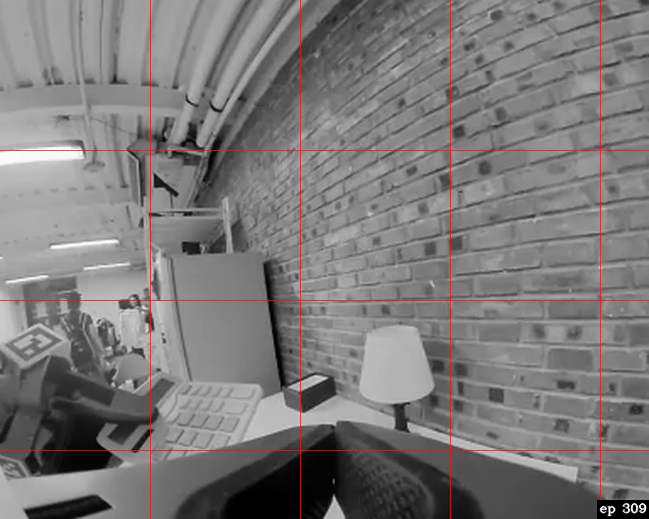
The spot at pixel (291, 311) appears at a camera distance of 53 inches.
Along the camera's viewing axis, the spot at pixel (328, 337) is 43 inches out.
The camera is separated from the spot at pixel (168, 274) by 44 inches.
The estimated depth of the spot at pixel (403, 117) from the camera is 29 inches.
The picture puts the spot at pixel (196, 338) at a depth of 45 inches.
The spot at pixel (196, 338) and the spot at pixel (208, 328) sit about 3 inches from each other.
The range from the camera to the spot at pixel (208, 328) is 47 inches.
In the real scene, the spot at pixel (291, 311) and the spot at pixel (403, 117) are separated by 41 inches, point to point.
